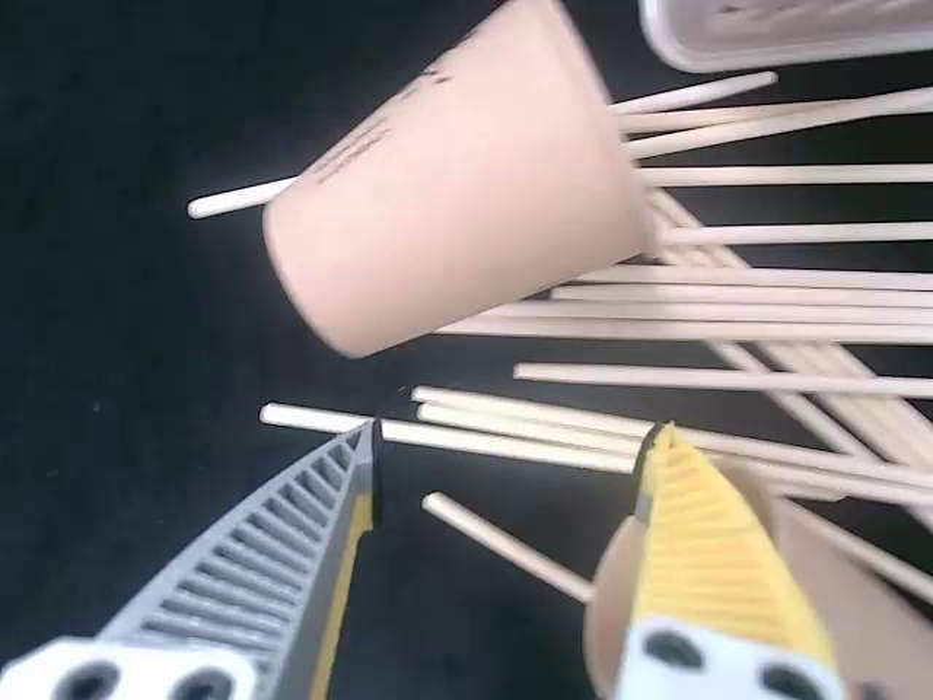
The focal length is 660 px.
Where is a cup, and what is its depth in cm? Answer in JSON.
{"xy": [452, 190], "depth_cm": 15.8}
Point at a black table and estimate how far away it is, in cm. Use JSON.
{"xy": [131, 365], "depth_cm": 22.5}
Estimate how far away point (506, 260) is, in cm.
16.6
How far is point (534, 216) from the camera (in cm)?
15.7
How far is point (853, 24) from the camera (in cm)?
19.8
